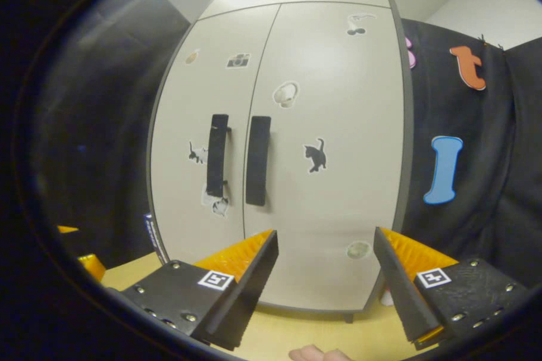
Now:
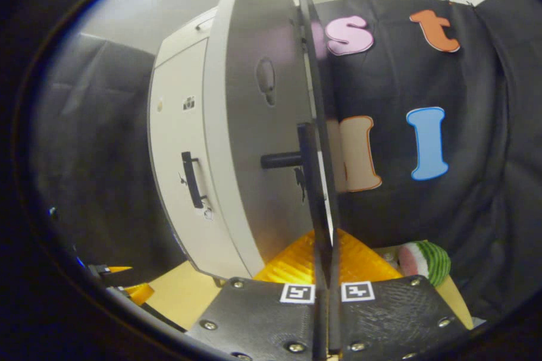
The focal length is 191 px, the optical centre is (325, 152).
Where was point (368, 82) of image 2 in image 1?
hidden
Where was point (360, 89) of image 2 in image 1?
hidden
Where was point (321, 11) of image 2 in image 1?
hidden
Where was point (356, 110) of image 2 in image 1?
hidden
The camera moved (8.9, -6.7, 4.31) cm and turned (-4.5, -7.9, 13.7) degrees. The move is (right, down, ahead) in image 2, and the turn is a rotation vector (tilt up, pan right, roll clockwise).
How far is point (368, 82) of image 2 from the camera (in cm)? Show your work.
Match in image 1: hidden, so can't triangulate
Estimated depth ≈ 64.5 cm
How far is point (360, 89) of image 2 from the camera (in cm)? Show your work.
Match in image 1: hidden, so can't triangulate
Estimated depth ≈ 65.1 cm
